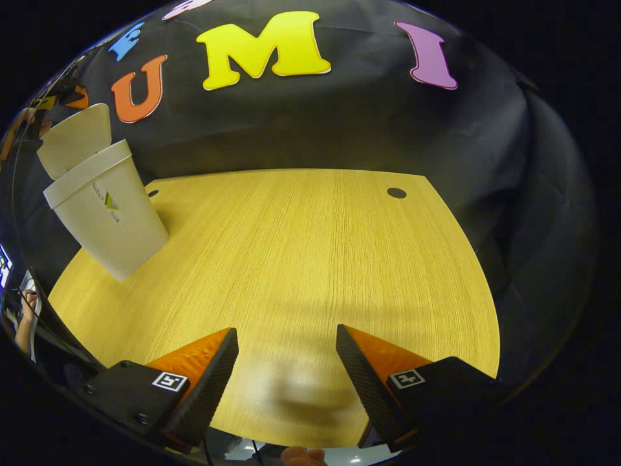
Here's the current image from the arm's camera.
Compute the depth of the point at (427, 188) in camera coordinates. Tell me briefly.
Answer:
The point at (427, 188) has a depth from the camera of 20.9in.
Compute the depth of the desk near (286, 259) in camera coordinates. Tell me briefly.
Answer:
The desk near (286, 259) has a depth from the camera of 13.8in.
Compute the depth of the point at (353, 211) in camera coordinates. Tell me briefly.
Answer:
The point at (353, 211) has a depth from the camera of 17.7in.
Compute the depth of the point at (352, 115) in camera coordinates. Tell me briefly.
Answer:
The point at (352, 115) has a depth from the camera of 18.0in.
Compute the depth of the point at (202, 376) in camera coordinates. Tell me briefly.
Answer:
The point at (202, 376) has a depth from the camera of 2.7in.
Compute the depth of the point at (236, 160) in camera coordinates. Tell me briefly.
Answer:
The point at (236, 160) has a depth from the camera of 24.0in.
